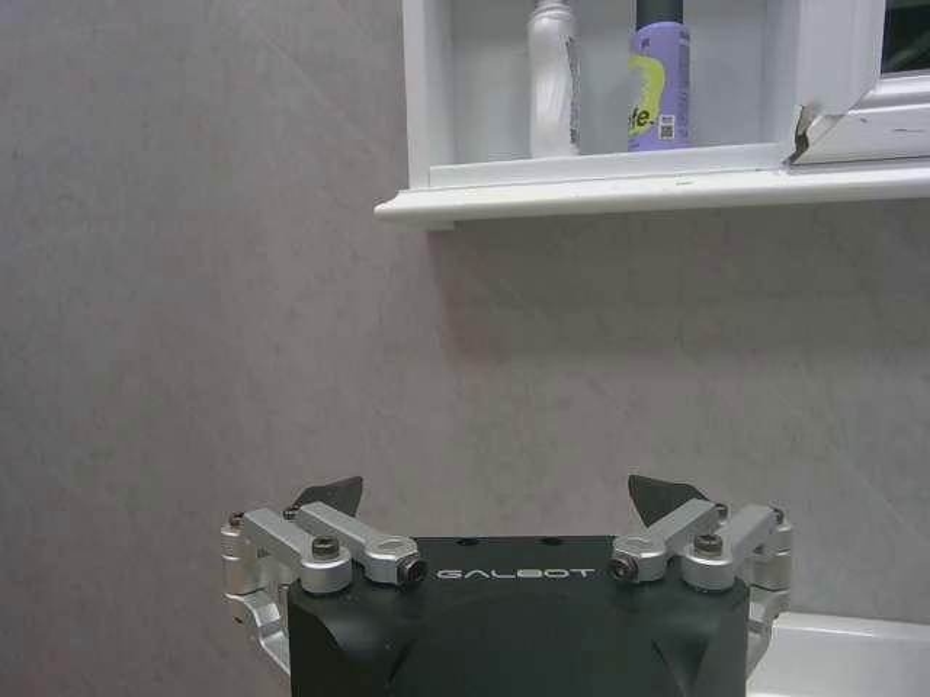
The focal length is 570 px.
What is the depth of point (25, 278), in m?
0.674
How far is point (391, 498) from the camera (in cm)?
60.1
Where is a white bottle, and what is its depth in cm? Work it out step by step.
Position in the image: (551, 82)
Edge pixels: (531, 79), (578, 78)
Size in the image = sqrt((578 - 531)^2 + (79 - 78)^2) = 47 px
Real size: about 3.7 cm
Depth = focal length * real size / size in the image = 570 * 3.7 / 47 = 44.9 cm
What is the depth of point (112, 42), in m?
0.605
